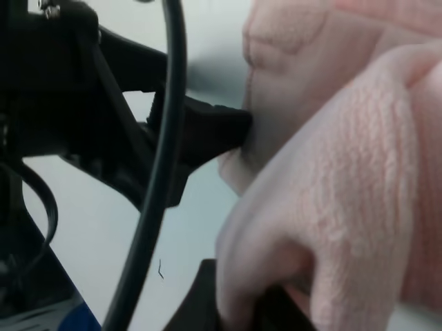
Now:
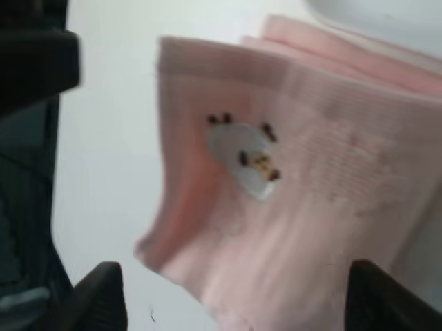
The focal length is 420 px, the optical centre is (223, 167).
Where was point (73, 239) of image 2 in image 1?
[24, 196]
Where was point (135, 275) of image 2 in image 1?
[109, 224]
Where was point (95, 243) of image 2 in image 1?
[55, 196]
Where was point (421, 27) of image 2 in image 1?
out of view
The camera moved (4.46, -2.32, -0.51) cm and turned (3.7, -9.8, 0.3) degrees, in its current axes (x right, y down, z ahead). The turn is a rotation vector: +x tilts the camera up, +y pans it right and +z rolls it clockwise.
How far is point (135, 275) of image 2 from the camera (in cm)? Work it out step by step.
Same point in image 1: (109, 224)
Lens distortion: small
With the camera's turn undone = (109, 224) rotated by (-3.7, 9.8, -0.3) degrees = (183, 250)
Shift in x = 183 − 135 = 48 px
Pixels from centre = 183 − 223 = -40 px
Depth = (focal length × move right − pixels from centre × move ahead) / shift = (420 × 4.46 − (-40) × (-0.51)) / 48 = (1873.2 − 20.4) / 48 = 1852.8 / 48 = 38.6 cm
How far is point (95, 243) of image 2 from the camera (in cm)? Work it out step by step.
Same point in image 1: (55, 196)
Lens distortion: small
With the camera's turn undone = (55, 196) rotated by (-3.7, 9.8, -0.3) degrees = (133, 222)
Shift in x = 133 − 95 = 38 px
Pixels from centre = 133 − 223 = -90 px
Depth = (focal length × move right − pixels from centre × move ahead) / shift = (420 × 4.46 − (-90) × (-0.51)) / 38 = (1873.2 − 45.9) / 38 = 1827.3 / 38 = 48.1 cm
